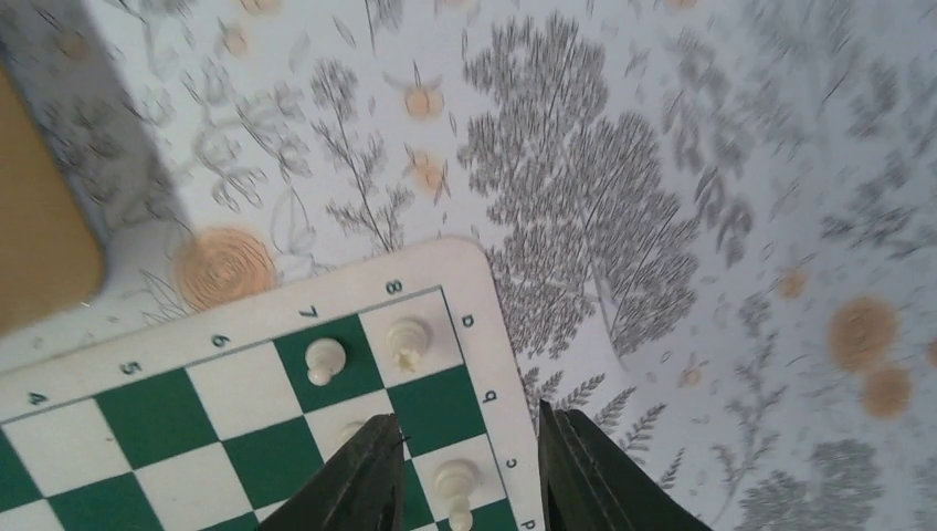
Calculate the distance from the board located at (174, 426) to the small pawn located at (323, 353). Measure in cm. 7.2
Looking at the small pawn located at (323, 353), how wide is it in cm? 1.7
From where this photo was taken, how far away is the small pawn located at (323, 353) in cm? 19.6
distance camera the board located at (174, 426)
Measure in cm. 19.8
